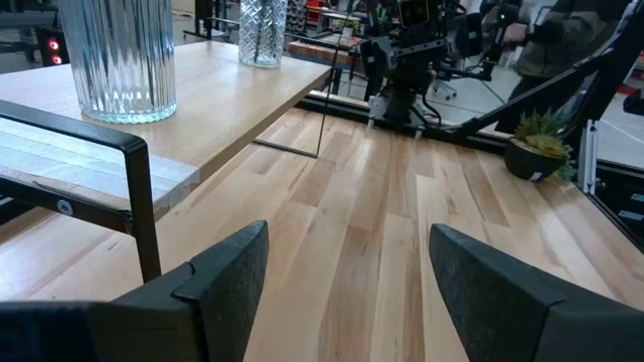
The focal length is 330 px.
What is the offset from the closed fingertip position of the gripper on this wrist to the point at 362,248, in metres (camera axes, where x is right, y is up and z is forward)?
(0.035, -0.057, 0.270)

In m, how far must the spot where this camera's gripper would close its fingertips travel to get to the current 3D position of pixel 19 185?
0.159

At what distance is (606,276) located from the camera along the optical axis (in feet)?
1.314

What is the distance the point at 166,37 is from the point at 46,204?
0.132 meters

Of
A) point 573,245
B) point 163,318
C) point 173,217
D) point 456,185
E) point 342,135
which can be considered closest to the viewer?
point 163,318

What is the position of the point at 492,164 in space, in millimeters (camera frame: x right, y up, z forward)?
(349, 39, 672)

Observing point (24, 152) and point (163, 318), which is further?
point (24, 152)

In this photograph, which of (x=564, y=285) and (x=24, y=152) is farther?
(x=24, y=152)

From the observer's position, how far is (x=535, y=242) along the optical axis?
1.449 feet

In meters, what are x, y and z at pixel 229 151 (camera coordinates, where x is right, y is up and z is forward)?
(-0.065, 0.022, 0.225)

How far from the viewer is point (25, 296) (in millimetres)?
258

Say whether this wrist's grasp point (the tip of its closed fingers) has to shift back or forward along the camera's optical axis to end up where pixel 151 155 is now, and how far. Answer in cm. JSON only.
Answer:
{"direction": "forward", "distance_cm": 8.3}

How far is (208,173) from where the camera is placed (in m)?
0.202

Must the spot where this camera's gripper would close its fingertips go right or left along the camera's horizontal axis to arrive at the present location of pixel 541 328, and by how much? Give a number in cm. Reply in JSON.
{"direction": "right", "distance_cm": 3.0}

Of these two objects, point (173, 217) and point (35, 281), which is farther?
point (173, 217)

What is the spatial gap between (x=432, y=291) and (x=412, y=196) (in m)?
0.189

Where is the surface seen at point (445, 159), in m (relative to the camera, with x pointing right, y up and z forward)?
(0.243, 0.048, 0.653)

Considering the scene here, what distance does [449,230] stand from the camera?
0.326 feet

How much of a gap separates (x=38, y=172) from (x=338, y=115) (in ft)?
2.174

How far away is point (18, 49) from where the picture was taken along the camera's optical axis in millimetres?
2558

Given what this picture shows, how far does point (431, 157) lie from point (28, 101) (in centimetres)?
59.9

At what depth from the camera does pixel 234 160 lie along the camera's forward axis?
0.513 meters

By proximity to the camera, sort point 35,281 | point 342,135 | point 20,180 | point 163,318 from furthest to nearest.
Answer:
point 342,135, point 35,281, point 20,180, point 163,318

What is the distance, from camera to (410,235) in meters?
0.415

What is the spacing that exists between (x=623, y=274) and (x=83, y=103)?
1.971 ft

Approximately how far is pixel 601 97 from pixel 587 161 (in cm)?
12.7

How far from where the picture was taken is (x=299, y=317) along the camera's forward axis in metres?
0.286
